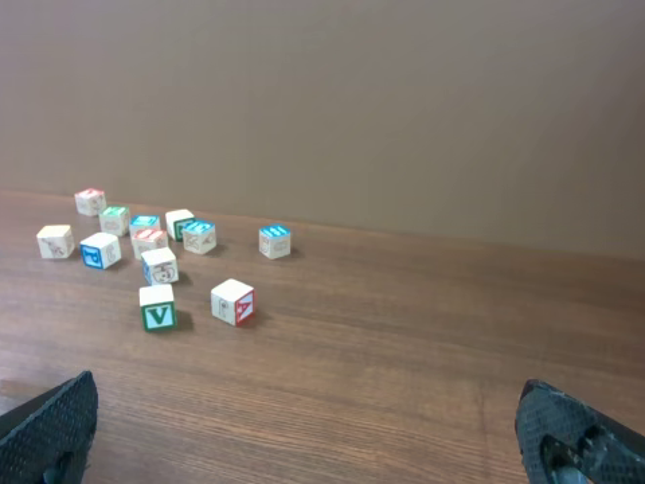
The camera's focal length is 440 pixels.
So how far away from us is the spot at pixel (6,108) in this picture?
a: 0.438 meters b: 0.635 meters c: 0.209 meters d: 0.303 meters
b
So how far away from us is the spot at pixel (303,413) in this picture?
a: 0.127 meters b: 0.319 meters c: 0.504 meters d: 0.201 meters
b
So how far away from us is the spot at pixel (109,363) in this picture?
a: 0.160 meters b: 0.073 meters c: 0.350 meters
c
